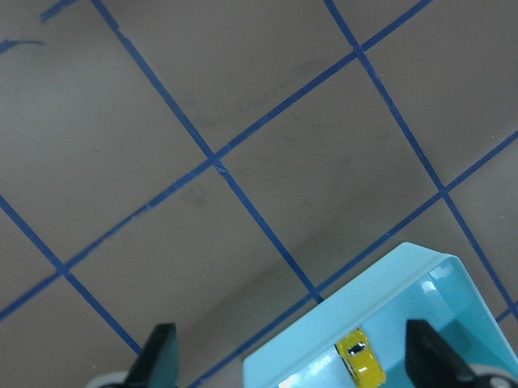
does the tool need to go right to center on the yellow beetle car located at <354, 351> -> Yes
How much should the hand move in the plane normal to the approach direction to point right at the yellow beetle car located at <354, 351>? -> Right 11.9 cm; down 19.7 cm.
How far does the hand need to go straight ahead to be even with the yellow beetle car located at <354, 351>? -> Roughly 35.0 cm.
